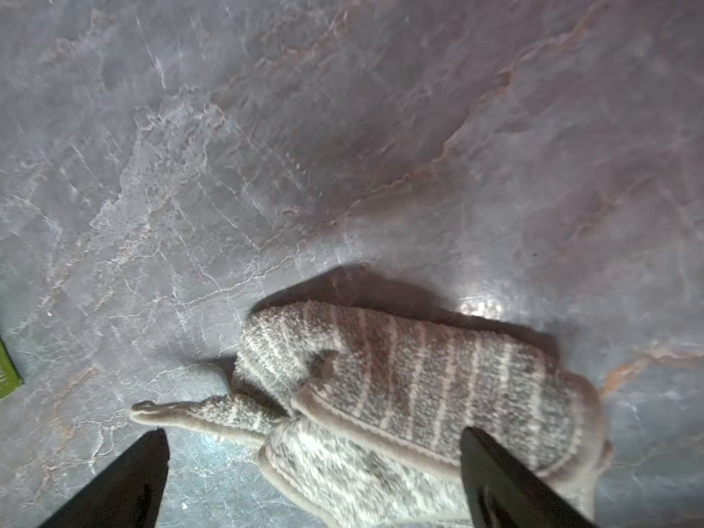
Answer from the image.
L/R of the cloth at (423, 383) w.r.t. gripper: right
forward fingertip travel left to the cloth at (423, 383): 34 mm
